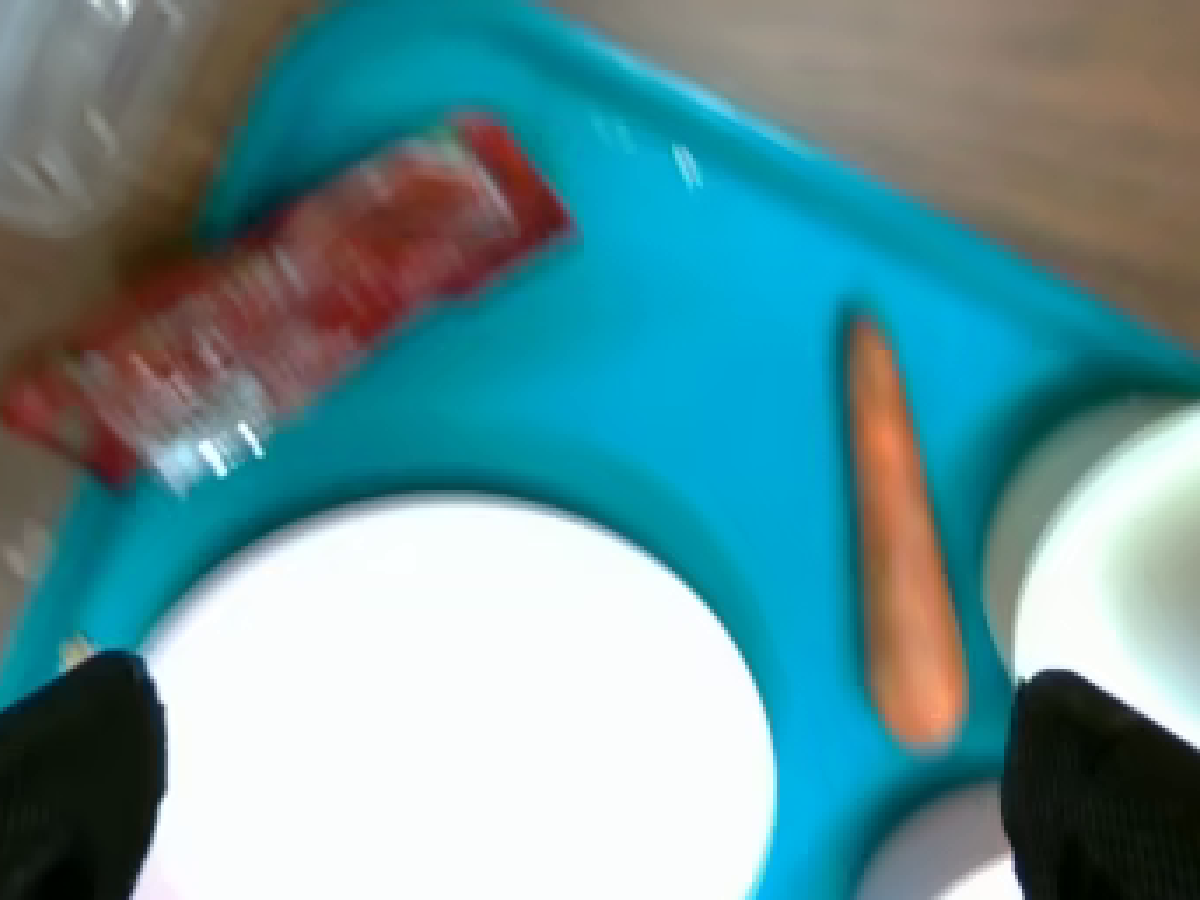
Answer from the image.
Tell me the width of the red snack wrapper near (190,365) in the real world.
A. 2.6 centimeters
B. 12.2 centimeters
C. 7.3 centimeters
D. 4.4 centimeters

D.

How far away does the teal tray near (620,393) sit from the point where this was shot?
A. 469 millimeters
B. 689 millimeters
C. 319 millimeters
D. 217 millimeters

C.

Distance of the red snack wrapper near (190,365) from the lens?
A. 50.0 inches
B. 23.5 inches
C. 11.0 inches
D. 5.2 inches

C.

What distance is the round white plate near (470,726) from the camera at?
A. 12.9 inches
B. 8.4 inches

A.

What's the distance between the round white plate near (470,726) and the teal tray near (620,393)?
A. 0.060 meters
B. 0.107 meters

B.

